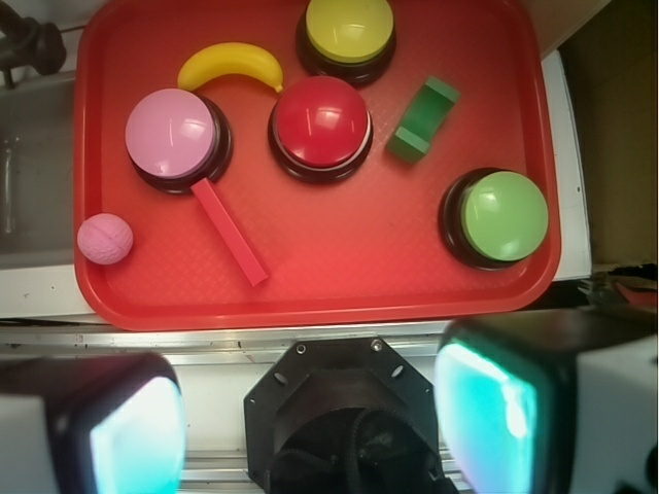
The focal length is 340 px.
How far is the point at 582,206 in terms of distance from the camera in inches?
12.00

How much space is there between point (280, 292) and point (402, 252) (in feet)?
0.364

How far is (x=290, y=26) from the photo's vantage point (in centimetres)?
30.2

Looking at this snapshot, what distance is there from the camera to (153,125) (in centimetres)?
26.3

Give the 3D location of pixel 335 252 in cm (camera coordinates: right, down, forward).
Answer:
(1.9, 0.1, 29.6)

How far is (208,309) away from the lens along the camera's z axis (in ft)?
0.941

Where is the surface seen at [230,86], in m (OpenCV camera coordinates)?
(-0.074, -0.148, 0.299)

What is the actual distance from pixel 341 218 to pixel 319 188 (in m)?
0.032

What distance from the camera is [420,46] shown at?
30.4cm

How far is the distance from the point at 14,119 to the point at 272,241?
288 millimetres

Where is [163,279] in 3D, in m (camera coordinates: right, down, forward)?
(-0.129, 0.024, 0.290)

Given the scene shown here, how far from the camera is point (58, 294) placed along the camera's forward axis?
29.4 cm

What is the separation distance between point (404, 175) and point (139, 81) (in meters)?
0.255

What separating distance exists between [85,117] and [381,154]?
0.263 meters

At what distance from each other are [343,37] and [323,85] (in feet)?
0.160

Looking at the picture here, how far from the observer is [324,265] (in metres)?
0.295

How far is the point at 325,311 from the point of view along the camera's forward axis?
0.281 meters

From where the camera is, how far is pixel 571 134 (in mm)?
308
